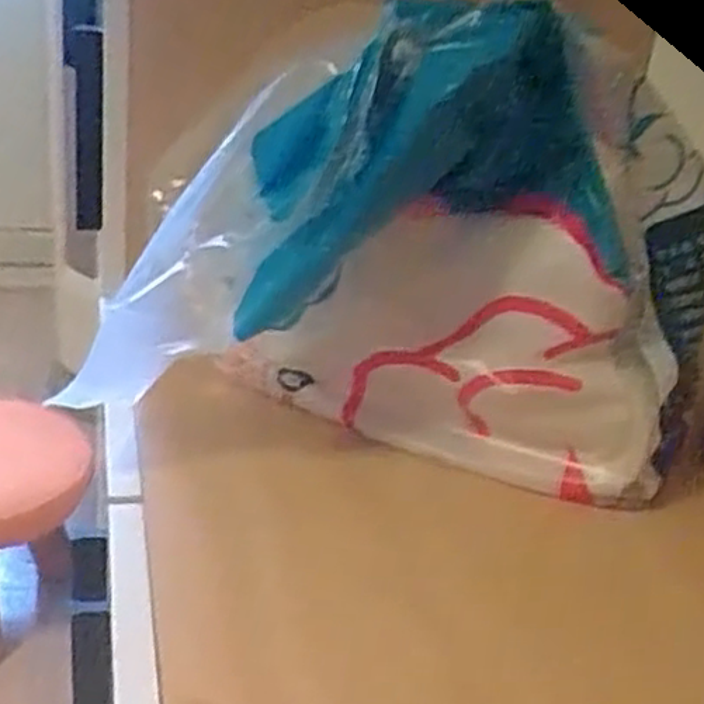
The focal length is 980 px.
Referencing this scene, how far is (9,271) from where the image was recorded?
2.102 m

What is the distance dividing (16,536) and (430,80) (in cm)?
69.6

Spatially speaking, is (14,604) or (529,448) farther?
(14,604)

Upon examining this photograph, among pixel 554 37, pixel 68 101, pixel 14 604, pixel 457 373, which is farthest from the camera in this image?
pixel 68 101

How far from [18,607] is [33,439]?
0.243 meters

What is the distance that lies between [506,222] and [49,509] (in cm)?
63.4

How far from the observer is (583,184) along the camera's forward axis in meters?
0.537

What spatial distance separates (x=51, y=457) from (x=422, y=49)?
70.5 centimetres

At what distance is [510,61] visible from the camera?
0.493 meters

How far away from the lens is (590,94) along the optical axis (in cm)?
52.1

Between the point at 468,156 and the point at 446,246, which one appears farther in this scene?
the point at 446,246

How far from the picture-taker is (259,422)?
655 mm

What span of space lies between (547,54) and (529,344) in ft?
0.501

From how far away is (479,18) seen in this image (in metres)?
0.493

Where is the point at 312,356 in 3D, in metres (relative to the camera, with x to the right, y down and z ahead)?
(-0.026, 0.003, 0.640)

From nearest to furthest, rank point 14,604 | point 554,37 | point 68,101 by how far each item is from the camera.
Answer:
1. point 554,37
2. point 14,604
3. point 68,101

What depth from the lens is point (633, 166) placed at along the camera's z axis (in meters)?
0.546

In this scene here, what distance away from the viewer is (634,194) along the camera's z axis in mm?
544

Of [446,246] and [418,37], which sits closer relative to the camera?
[418,37]

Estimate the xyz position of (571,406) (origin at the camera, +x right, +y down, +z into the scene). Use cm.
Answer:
(12.3, 3.1, 55.5)

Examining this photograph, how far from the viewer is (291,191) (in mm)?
514

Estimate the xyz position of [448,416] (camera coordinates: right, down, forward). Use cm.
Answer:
(5.9, 3.9, 59.9)
